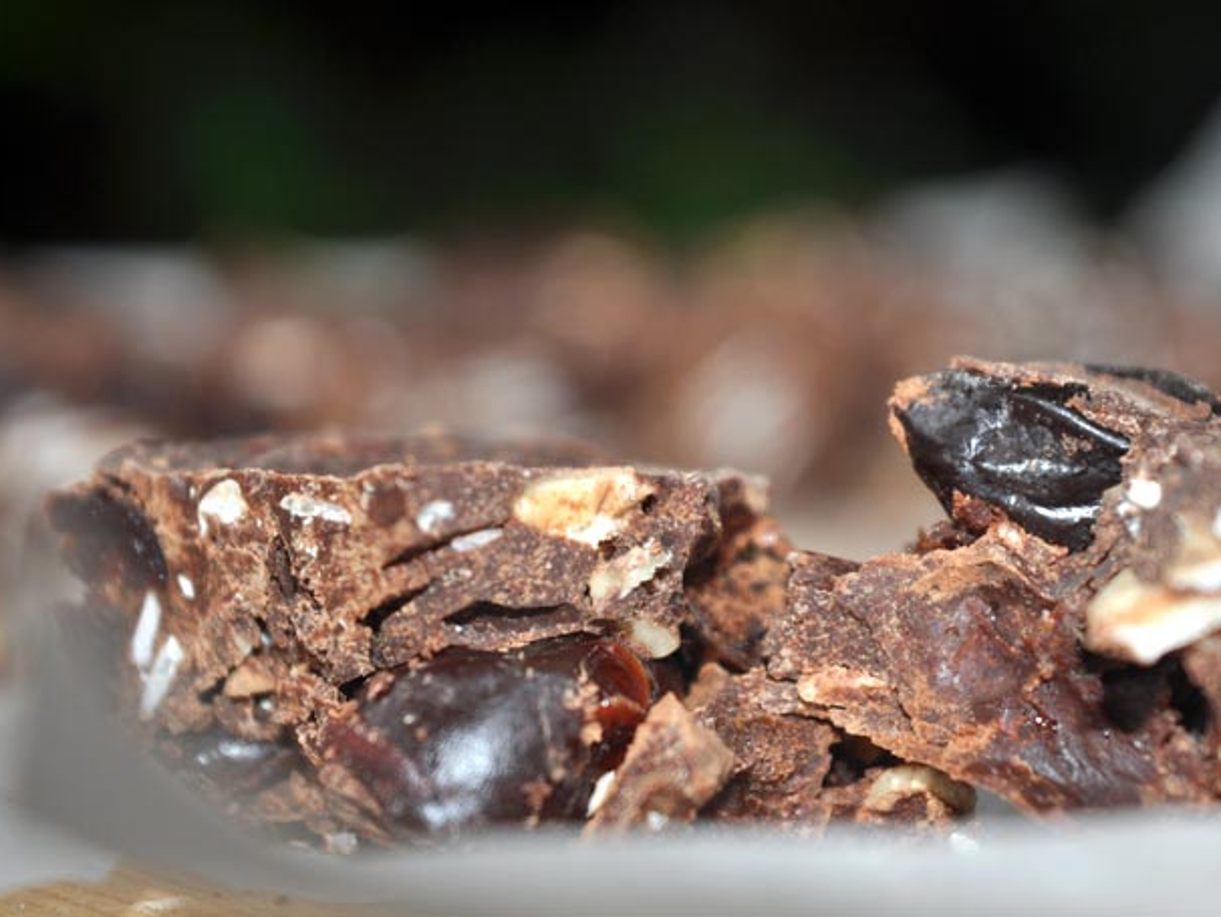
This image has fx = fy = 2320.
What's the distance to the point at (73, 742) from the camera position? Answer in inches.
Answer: 4.8in
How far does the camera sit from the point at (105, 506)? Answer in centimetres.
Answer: 11.9cm
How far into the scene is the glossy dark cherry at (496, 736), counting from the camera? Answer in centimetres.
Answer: 10.7cm
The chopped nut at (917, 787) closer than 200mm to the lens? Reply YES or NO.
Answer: YES
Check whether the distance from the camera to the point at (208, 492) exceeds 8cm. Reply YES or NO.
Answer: YES
